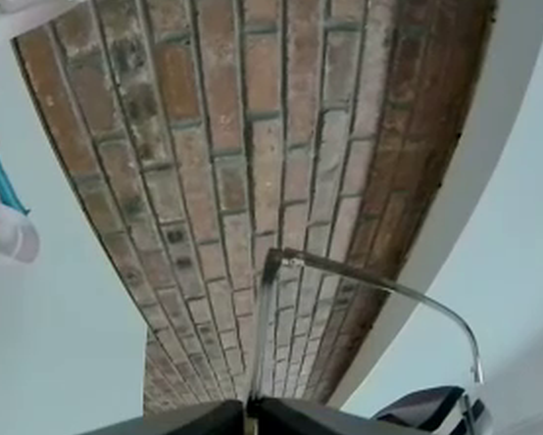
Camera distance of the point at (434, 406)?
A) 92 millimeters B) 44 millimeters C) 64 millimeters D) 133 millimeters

D) 133 millimeters

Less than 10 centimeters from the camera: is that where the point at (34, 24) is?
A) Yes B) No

B) No

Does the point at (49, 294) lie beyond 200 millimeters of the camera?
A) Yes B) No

A) Yes

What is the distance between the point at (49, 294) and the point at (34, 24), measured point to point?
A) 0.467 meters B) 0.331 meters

B) 0.331 meters

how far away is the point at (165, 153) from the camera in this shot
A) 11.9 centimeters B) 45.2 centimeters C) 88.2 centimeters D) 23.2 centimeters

B) 45.2 centimeters

